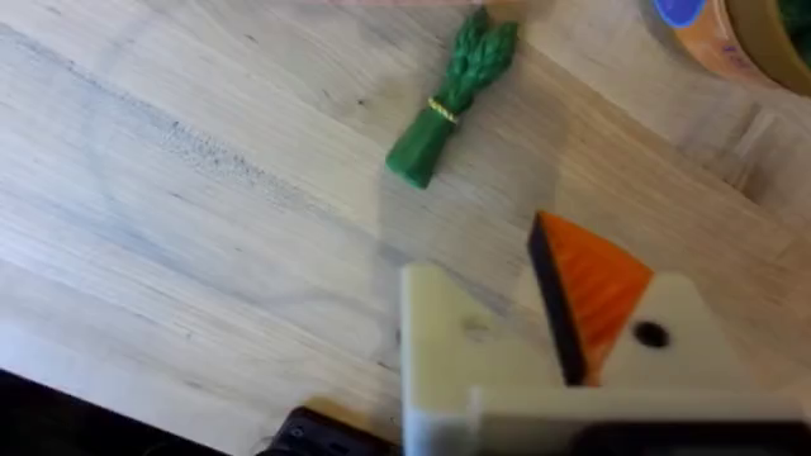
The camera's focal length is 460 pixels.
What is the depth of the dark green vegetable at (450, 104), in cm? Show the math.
Physical size ~ 10.0 cm
Edge pixels: (407, 182), (497, 24)
Size in the image = sqrt((497 - 407)**2 + (182 - 24)**2) = 182 px
Depth = focal length * physical size / size in the image = 460 * 10.0 / 182 = 25.3 cm
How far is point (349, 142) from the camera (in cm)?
27.6
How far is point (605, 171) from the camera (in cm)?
28.5
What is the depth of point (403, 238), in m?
0.29
